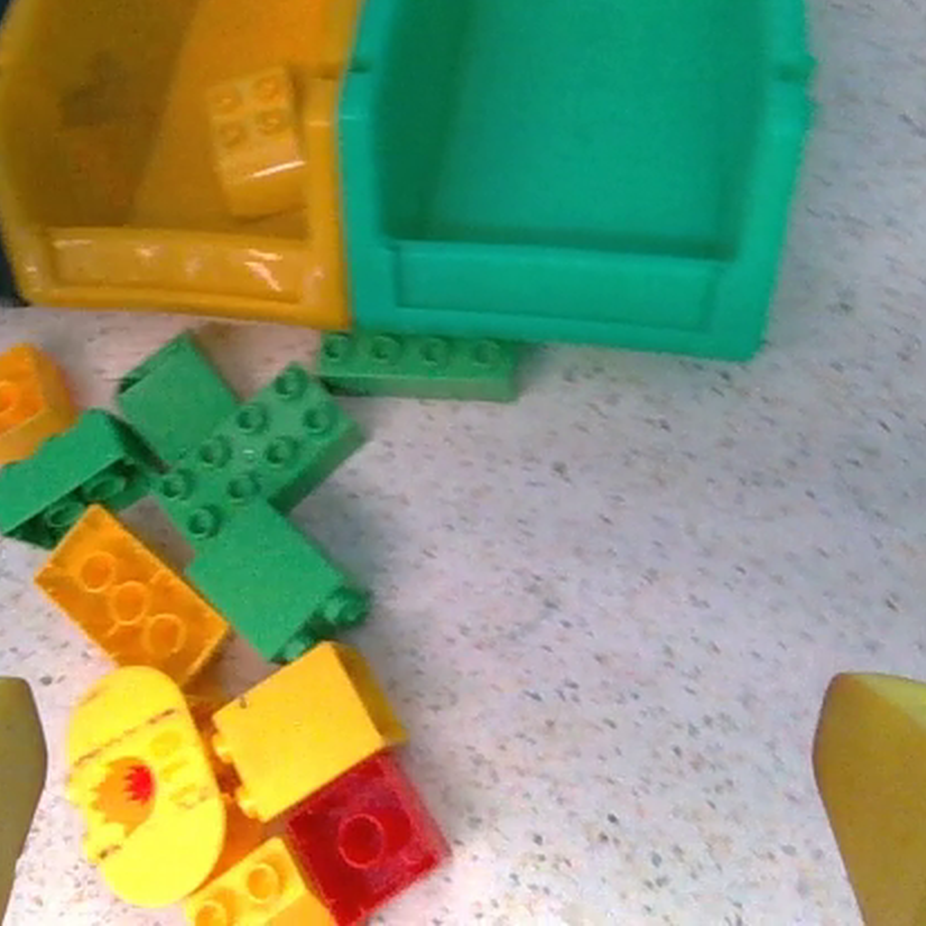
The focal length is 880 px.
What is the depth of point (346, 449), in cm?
28.5
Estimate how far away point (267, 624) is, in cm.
24.6
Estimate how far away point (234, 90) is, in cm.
32.6
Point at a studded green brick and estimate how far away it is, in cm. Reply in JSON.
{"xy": [362, 364], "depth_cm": 28.1}
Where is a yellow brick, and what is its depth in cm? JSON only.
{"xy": [317, 718], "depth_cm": 23.4}
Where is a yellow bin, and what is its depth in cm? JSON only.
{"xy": [158, 90], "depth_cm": 35.3}
